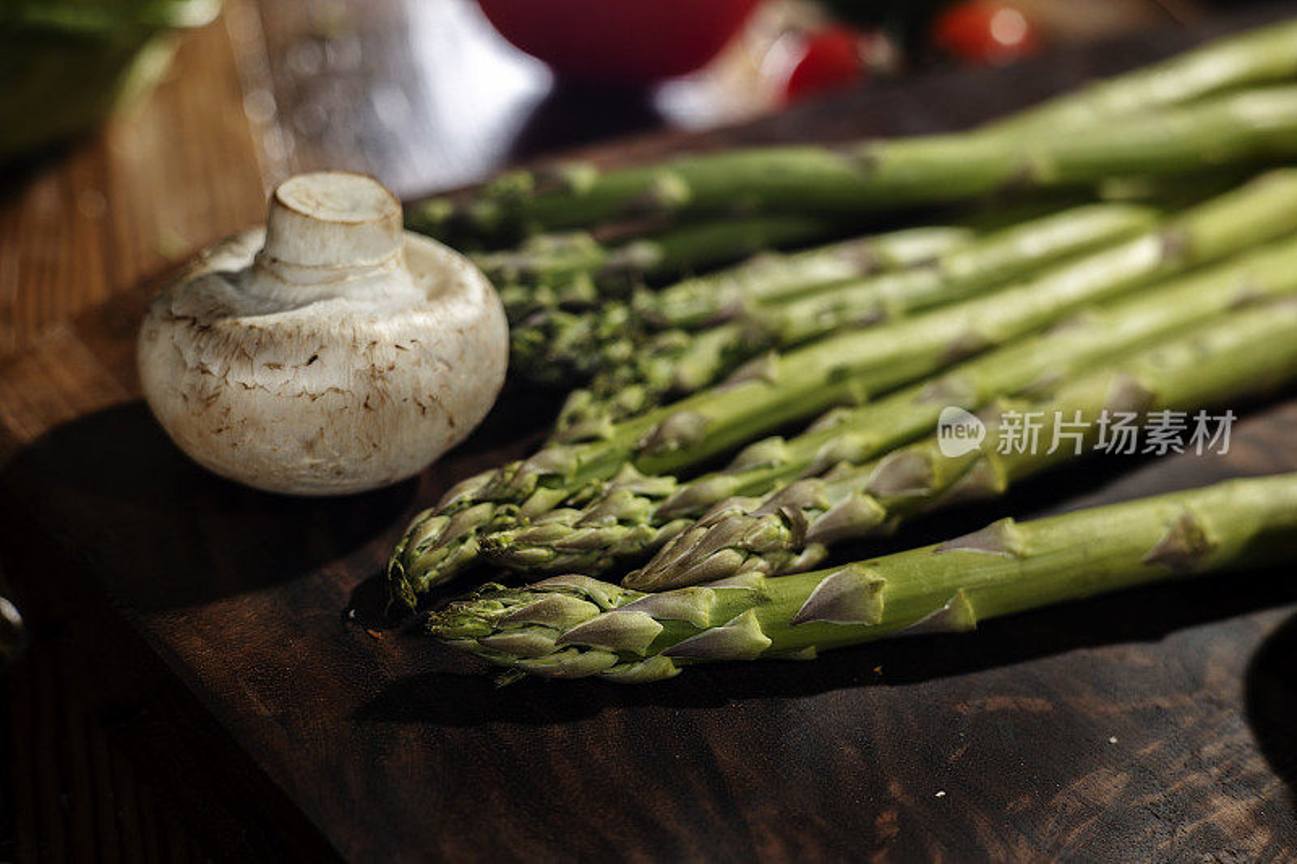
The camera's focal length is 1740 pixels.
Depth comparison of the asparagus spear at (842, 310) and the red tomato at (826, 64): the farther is the red tomato.
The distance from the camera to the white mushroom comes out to twenty-four centimetres.
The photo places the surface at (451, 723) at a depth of twenty-three centimetres.
